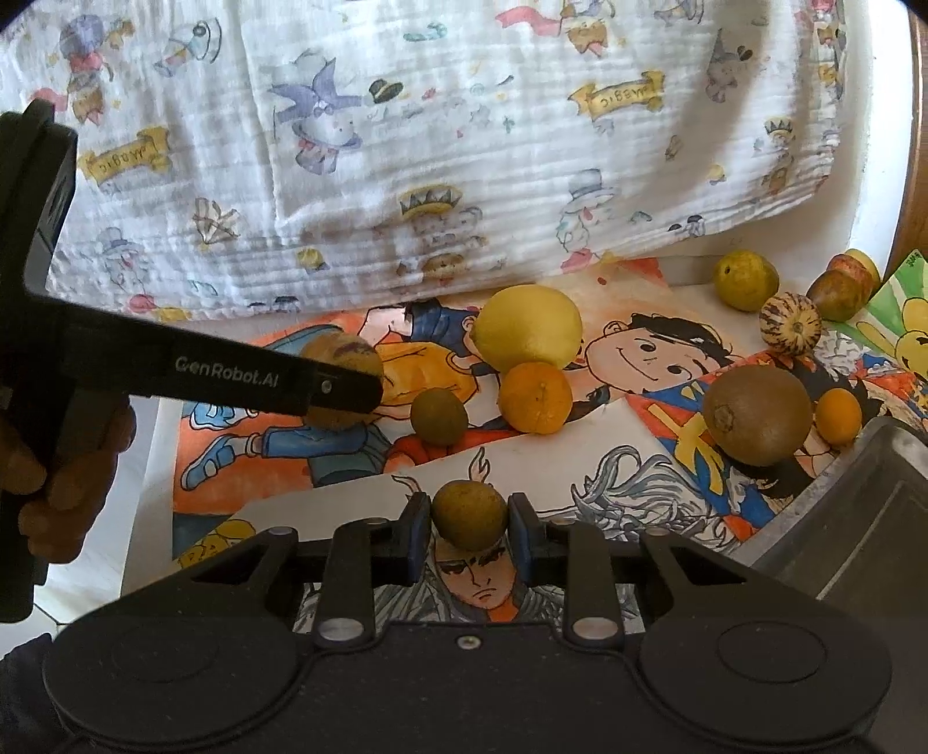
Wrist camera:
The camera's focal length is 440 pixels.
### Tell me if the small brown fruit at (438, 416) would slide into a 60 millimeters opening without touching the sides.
Yes

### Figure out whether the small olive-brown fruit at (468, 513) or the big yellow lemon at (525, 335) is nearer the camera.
Pretty sure it's the small olive-brown fruit.

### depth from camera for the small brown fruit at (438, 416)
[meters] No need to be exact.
About 0.21 meters.

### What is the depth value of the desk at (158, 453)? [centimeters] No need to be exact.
22 centimeters.

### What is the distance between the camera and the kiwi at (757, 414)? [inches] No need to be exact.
Looks like 7 inches.

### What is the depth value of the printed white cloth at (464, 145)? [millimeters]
Roughly 222 millimeters from the viewpoint.

